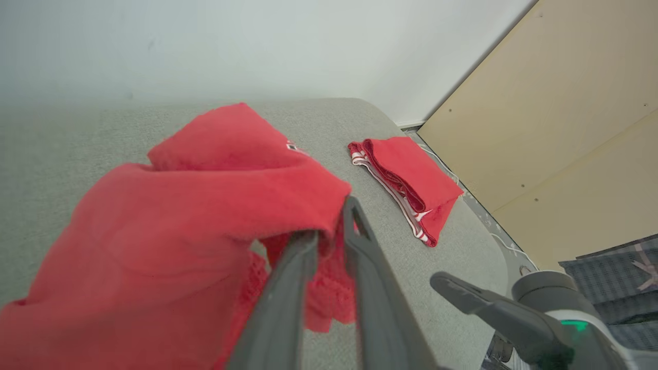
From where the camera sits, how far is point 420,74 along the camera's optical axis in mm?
875

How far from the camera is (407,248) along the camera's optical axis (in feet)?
1.083

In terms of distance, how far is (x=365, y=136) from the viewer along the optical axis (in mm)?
473

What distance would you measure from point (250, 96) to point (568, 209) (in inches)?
49.24

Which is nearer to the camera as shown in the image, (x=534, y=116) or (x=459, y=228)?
(x=459, y=228)

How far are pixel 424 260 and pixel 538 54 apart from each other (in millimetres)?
1083

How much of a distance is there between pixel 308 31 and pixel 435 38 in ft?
1.559

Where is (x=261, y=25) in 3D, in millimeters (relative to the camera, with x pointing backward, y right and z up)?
(-416, -110, 257)

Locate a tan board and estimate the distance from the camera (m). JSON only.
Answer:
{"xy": [565, 103], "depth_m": 0.906}

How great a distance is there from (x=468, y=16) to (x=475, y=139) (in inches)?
22.39

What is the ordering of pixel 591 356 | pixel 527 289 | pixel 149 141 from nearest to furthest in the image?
1. pixel 591 356
2. pixel 527 289
3. pixel 149 141

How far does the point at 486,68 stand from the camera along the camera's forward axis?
41.88 inches

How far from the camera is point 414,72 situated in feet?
2.770

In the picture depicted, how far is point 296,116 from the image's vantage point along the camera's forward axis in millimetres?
416

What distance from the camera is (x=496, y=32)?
0.939 m

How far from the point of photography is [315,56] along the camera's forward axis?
54.2cm

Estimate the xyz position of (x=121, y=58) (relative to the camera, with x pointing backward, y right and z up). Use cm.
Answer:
(-33.1, -28.2, 16.4)

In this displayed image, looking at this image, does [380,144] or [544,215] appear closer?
[380,144]

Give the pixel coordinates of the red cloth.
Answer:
(205,216)
